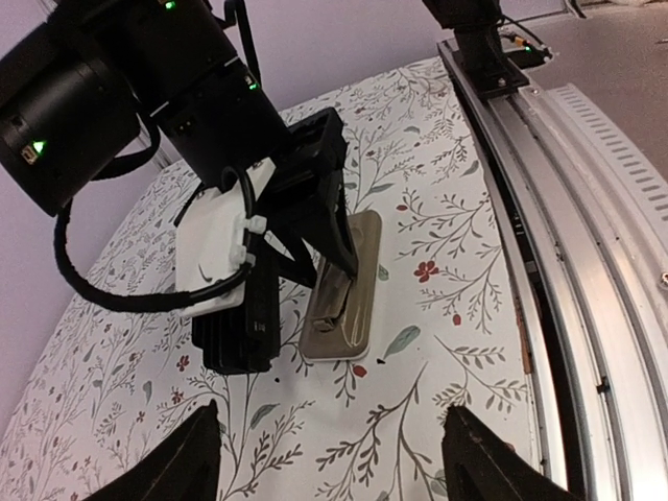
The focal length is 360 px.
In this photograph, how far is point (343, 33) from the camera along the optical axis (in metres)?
0.611

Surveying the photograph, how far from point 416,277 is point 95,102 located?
22.2cm

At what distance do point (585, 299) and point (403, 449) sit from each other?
5.42 inches

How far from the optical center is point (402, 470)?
0.162 m

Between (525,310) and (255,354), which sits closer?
(255,354)

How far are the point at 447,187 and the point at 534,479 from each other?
0.906ft

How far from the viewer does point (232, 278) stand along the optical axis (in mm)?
128

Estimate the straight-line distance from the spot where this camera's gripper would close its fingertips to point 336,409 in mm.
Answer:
122

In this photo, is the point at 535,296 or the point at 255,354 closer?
the point at 255,354

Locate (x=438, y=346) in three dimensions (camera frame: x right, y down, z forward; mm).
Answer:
(66, 62, 206)

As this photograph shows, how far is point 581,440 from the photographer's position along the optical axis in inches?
5.12

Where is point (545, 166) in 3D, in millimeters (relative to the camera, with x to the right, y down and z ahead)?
(184, -68, 262)

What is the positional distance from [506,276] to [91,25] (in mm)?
271

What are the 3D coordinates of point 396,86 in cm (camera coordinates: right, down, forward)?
(10.4, -25.4, 52.3)

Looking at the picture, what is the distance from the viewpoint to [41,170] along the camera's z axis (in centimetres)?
10.4

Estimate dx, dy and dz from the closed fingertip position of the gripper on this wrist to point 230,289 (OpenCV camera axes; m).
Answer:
(-0.038, -0.035, 0.034)

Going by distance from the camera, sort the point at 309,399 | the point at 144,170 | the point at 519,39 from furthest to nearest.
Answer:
the point at 144,170 > the point at 519,39 > the point at 309,399

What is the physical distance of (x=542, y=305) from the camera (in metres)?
0.195

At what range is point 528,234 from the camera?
232mm

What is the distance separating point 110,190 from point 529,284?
0.819m

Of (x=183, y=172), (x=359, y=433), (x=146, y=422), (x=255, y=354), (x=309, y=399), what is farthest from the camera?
(x=183, y=172)

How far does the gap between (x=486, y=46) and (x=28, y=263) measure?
0.824 metres

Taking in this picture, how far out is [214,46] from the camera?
0.469ft

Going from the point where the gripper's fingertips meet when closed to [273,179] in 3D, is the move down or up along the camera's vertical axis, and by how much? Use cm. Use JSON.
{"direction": "up", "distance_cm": 8.4}

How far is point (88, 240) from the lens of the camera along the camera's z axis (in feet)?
2.052

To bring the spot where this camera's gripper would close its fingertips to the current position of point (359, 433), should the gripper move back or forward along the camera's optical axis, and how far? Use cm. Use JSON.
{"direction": "forward", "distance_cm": 9.4}
